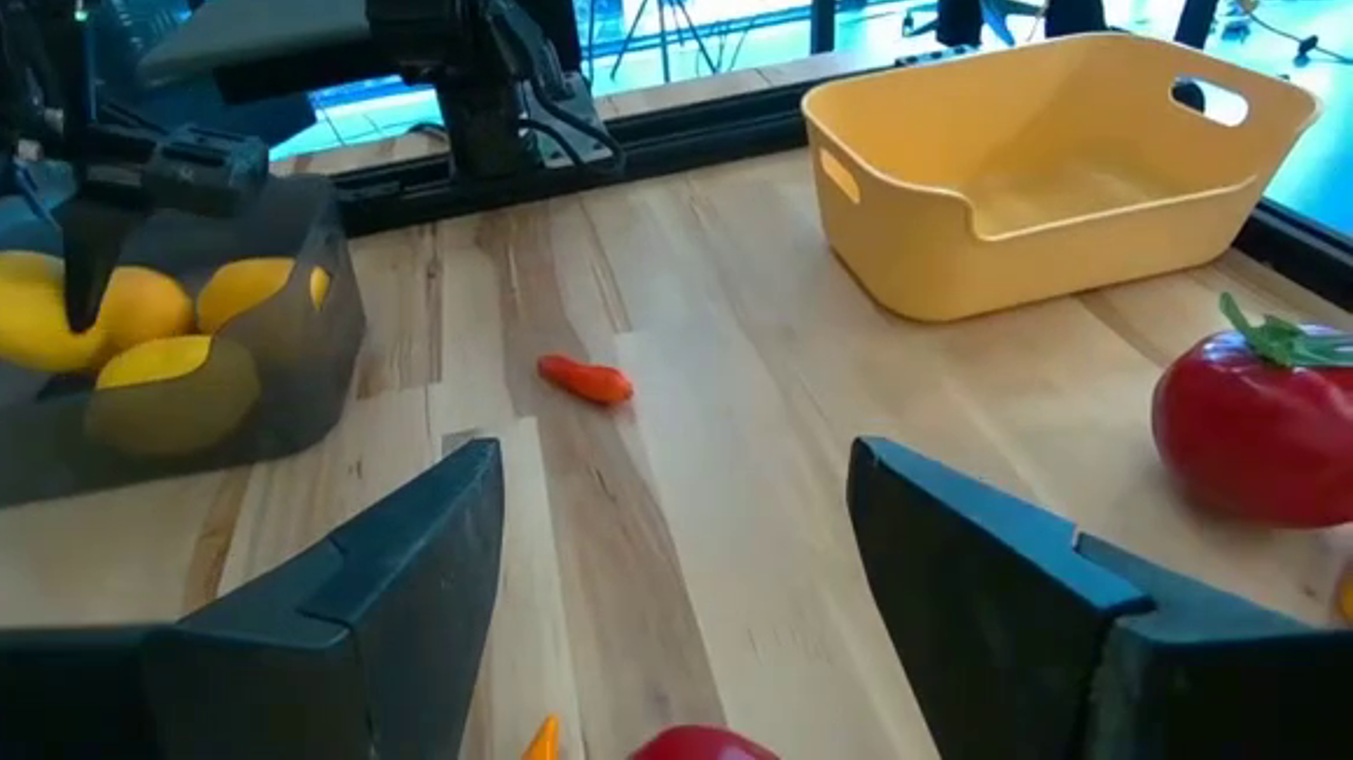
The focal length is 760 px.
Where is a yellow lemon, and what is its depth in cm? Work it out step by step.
Position in the image: (176, 387)
Opposite edges: (172, 337), (172, 454)
Span in pixels = 454 − 337 = 117 px
Actual span ≈ 5.2 cm
Distance = focal length × actual span ÷ span in pixels = 760 × 5.2 ÷ 117 = 33.8 cm
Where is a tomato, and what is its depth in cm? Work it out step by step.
Position in the image: (1251, 412)
Opposite edges: (1252, 326), (1252, 517)
Span in pixels = 517 − 326 = 191 px
Actual span ≈ 6.1 cm
Distance = focal length × actual span ÷ span in pixels = 760 × 6.1 ÷ 191 = 24.3 cm
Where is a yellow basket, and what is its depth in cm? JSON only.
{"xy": [1029, 183], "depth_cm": 45.0}
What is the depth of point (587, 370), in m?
0.35
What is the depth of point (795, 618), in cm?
25.2
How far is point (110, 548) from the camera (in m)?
0.32
